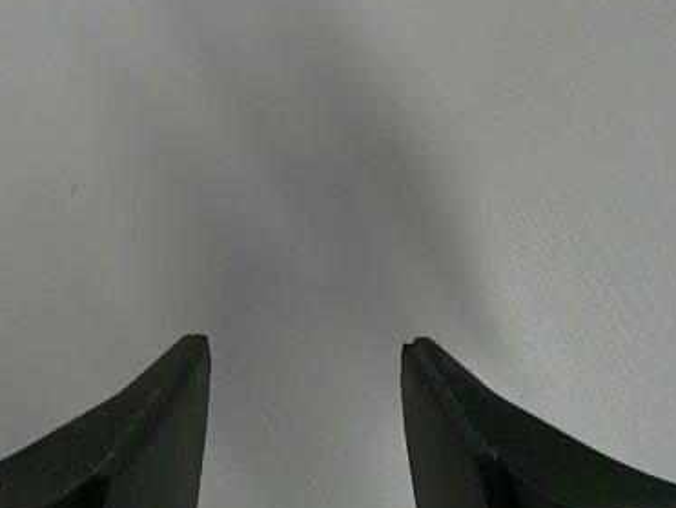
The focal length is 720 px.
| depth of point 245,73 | 10.3 inches. |
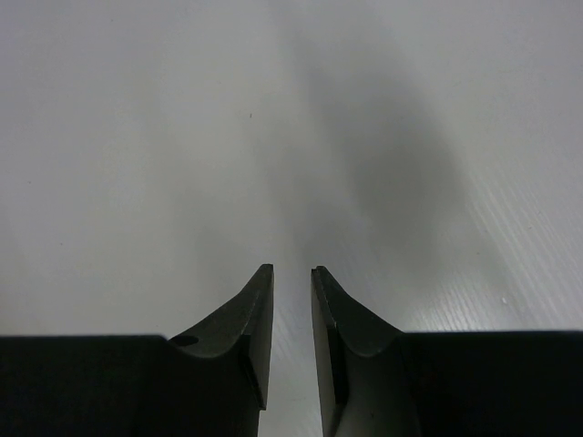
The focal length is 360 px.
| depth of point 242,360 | 3.1 inches. |
